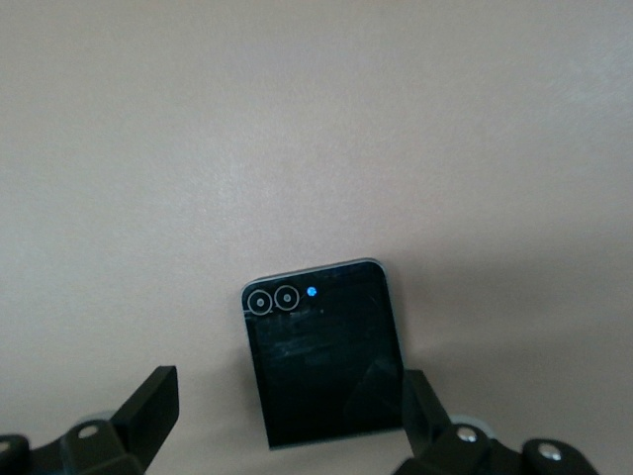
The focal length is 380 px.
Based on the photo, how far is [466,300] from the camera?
19.0 cm

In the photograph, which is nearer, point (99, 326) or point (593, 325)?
point (593, 325)

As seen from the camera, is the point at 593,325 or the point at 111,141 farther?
the point at 111,141

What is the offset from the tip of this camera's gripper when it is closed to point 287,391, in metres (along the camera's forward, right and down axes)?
(0.026, -0.005, 0.016)

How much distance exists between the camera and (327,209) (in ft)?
0.646

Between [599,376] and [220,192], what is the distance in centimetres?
21.1

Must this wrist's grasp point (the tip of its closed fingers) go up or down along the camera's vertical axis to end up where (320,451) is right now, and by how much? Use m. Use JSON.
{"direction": "down", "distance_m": 0.050}

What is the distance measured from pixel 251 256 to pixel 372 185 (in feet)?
0.238

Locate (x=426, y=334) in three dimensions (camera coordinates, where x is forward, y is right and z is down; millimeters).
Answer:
(192, 54, 48)

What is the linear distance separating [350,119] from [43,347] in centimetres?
21.0

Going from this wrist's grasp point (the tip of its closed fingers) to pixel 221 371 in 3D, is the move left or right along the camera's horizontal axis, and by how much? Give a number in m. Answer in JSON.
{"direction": "left", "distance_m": 0.041}

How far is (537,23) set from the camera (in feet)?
0.615

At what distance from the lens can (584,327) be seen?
185mm

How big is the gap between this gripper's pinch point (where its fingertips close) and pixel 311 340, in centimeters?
2.8

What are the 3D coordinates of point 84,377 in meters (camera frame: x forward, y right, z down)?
(0.209, -0.130, 0.076)

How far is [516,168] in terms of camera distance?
188 mm

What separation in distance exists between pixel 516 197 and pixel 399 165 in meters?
0.060

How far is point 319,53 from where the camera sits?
19.7cm

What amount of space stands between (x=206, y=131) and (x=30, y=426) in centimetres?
19.1

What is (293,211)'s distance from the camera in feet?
0.651

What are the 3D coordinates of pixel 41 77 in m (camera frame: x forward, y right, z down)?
(0.212, -0.155, -0.090)

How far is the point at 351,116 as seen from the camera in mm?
196

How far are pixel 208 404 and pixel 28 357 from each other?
0.107 metres

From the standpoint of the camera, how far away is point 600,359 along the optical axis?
0.184 metres
